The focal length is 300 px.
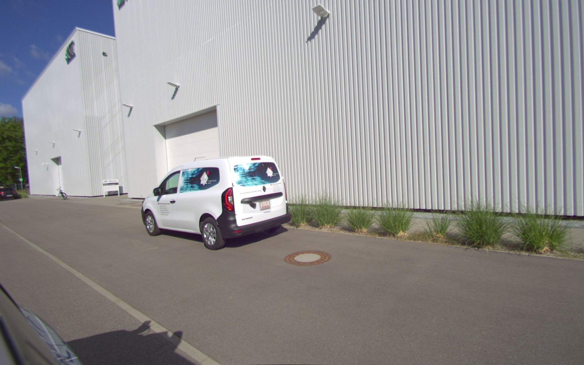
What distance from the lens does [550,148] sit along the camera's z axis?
6168mm

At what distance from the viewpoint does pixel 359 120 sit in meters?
8.91

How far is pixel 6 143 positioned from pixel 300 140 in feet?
234

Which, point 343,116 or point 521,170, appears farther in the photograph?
point 343,116

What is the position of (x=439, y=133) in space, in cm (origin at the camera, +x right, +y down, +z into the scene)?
(376, -115, 753)

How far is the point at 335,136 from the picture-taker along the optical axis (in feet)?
31.3

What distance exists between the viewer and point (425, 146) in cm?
775

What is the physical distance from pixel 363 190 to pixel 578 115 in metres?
4.85

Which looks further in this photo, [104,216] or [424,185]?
[104,216]

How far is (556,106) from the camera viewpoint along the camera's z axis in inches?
238

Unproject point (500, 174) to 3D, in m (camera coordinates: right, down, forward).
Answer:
(4.72, -0.16, 6.72)

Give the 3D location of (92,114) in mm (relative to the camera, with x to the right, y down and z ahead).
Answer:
(-17327, -5787, 27024)

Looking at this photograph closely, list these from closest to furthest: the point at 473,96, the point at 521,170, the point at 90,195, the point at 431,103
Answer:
the point at 521,170 → the point at 473,96 → the point at 431,103 → the point at 90,195

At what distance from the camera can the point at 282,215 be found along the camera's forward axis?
6.30 metres

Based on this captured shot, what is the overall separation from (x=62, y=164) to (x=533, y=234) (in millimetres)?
39808

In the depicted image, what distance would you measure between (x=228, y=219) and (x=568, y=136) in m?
6.77

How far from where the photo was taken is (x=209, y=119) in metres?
15.1

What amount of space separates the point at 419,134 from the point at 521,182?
7.95ft

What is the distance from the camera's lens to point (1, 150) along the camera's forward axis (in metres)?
57.5

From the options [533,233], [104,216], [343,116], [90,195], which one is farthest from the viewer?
[90,195]

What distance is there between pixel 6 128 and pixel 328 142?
74.4 metres

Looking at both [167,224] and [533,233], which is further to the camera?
[167,224]

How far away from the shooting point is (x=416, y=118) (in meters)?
7.83
